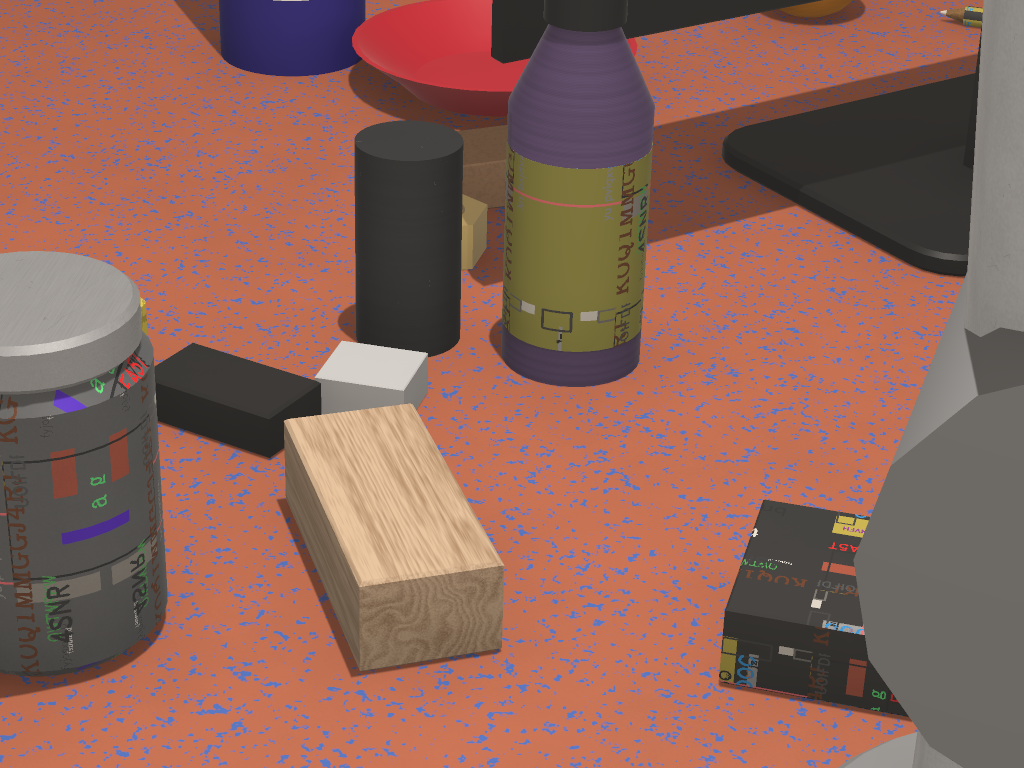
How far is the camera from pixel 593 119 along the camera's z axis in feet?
2.518

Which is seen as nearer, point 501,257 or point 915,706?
point 915,706

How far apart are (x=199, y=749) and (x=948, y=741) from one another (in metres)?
0.248

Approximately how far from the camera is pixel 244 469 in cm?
75.6

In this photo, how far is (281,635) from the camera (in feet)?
2.191

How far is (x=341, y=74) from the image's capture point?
1110mm

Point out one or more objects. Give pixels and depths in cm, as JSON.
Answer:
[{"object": "block", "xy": [371, 378], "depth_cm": 78.2}, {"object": "bottle", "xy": [577, 201], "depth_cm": 78.0}]

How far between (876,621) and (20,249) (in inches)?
21.98

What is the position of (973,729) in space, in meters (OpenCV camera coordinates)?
(0.095, 0.071, 0.445)

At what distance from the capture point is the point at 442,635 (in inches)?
25.74

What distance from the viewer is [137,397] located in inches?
24.42

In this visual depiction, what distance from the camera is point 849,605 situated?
0.642 meters

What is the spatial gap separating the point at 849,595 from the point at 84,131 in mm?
524

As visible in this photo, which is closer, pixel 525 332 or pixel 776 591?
pixel 776 591

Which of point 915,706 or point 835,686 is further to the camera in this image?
point 835,686

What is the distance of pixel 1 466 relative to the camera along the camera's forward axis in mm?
605

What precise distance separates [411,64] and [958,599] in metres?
0.720

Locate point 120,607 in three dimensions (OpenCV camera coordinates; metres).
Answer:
(-0.116, 0.066, 0.641)
